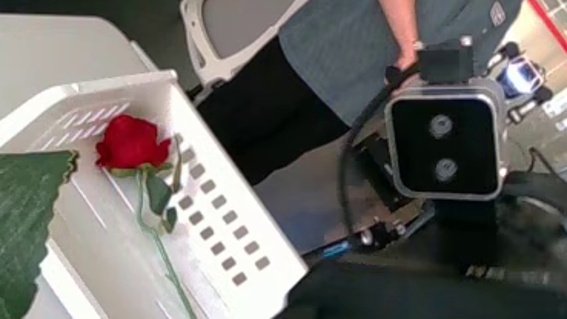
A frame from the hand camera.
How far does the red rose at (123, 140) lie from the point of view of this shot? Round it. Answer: 73 cm
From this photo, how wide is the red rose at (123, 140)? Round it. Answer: 9 cm
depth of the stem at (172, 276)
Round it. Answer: 73 cm
